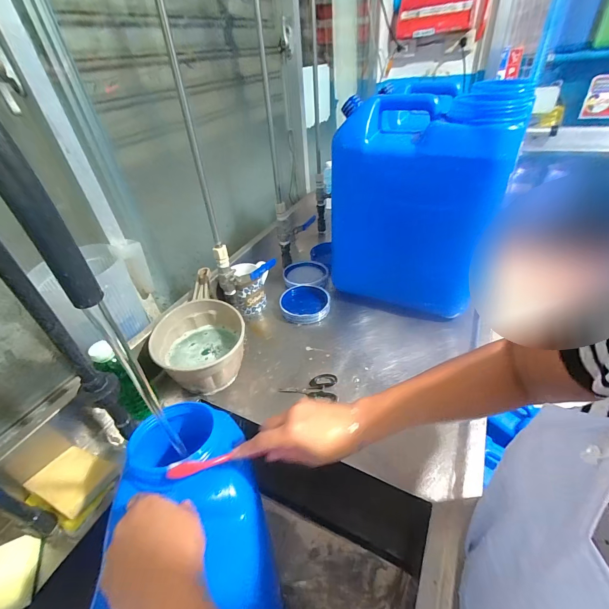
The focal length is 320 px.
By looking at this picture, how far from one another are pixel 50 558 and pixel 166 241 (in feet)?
1.857

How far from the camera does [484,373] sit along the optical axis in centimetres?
38.0

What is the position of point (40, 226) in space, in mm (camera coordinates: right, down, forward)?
(-155, -46, 187)

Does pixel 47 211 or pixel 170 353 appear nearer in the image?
pixel 47 211

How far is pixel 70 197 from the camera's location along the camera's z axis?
0.548 meters

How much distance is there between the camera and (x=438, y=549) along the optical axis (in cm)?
40.0

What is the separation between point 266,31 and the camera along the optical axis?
1.131 m

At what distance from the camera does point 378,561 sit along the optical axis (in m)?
0.669

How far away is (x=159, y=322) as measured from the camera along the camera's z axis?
2.015 feet

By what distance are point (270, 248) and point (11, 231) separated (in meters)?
0.543

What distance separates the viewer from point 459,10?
1.320 m

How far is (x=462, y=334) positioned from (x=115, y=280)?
68.9 cm

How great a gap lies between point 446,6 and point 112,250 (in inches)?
65.17

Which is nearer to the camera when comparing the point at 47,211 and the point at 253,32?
the point at 47,211

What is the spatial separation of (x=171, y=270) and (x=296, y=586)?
731mm

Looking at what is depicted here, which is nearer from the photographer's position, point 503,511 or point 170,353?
point 503,511

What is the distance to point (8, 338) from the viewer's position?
52.7 centimetres

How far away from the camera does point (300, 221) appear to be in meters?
1.071

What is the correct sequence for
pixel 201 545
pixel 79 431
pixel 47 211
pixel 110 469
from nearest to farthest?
pixel 47 211
pixel 201 545
pixel 110 469
pixel 79 431

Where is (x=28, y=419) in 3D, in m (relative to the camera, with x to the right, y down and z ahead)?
(-0.504, 0.210, 0.579)

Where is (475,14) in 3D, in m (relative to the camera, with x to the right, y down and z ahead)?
(0.719, -1.220, 1.336)

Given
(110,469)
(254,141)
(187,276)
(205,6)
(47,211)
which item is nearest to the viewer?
(47,211)

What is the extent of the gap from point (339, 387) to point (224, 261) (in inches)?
13.14
